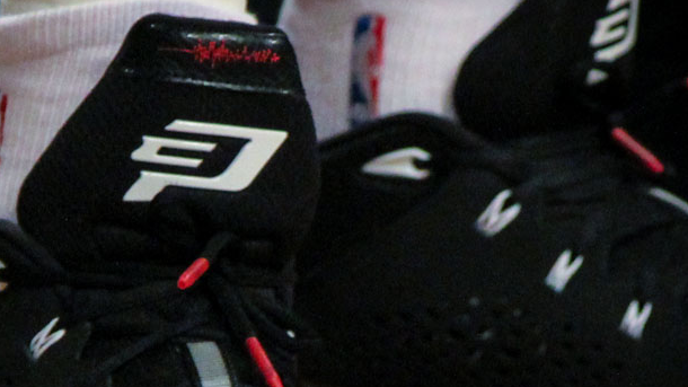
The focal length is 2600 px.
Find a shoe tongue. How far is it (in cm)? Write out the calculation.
Pixel: (181, 151)
Opposite edges: (26, 229), (301, 89)
Size in the image = sqrt((301 - 26)^2 + (229 - 89)^2) = 309 px
True size: about 9.3 cm
Depth = focal length * true size / size in the image = 2600 * 9.3 / 309 = 78.3 cm
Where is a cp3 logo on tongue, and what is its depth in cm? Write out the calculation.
Pixel: (199, 155)
Opposite edges: (123, 193), (287, 139)
Size in the image = sqrt((287 - 123)^2 + (193 - 139)^2) = 173 px
True size: about 5.2 cm
Depth = focal length * true size / size in the image = 2600 * 5.2 / 173 = 78.2 cm
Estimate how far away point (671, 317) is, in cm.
93.3
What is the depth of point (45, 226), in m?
0.804
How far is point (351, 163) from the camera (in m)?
0.952
